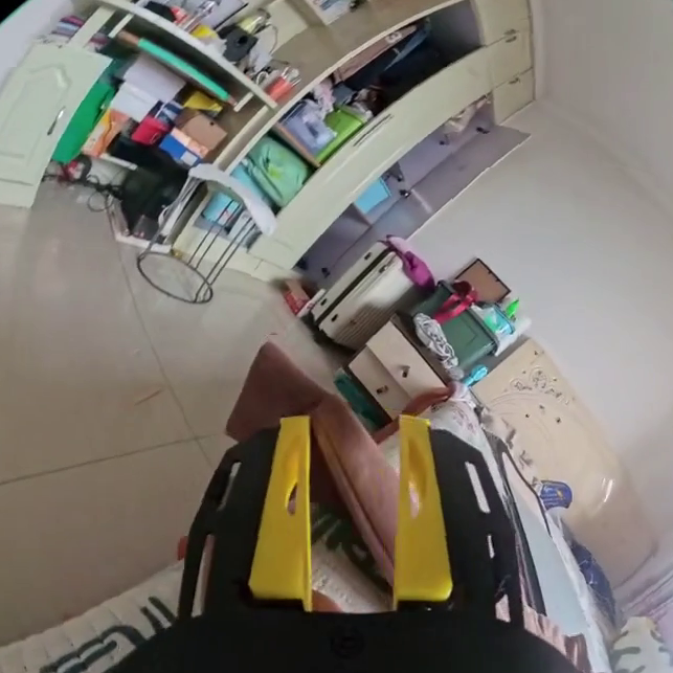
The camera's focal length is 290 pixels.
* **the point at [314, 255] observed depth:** 342 cm
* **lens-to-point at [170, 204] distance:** 159 cm
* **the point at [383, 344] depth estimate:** 221 cm
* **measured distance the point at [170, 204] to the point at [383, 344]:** 174 cm
